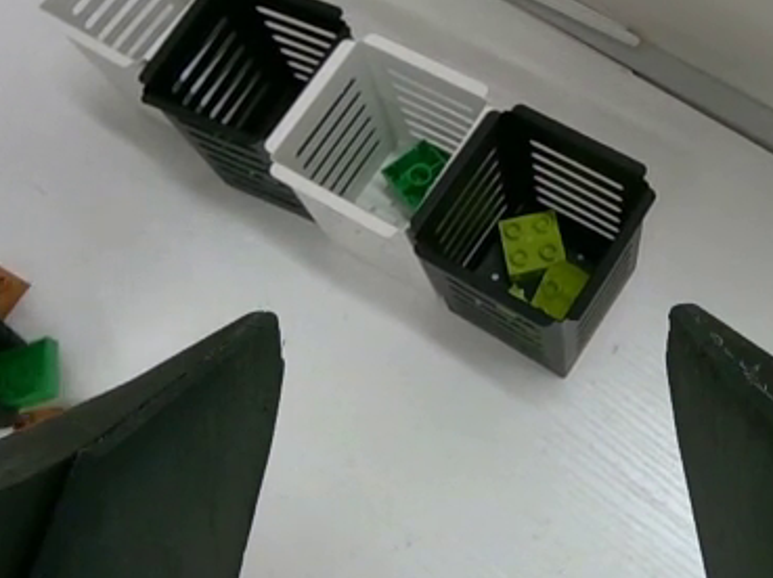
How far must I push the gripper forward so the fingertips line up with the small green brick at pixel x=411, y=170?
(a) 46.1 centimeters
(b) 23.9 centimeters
b
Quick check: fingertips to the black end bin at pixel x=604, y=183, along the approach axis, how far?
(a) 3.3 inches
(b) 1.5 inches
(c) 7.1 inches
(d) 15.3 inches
c
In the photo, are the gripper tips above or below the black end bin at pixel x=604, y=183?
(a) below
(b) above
a
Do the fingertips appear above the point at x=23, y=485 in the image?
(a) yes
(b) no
a
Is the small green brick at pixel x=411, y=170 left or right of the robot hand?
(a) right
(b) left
b
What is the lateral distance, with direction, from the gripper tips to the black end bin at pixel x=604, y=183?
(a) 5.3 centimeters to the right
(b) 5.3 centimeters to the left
a
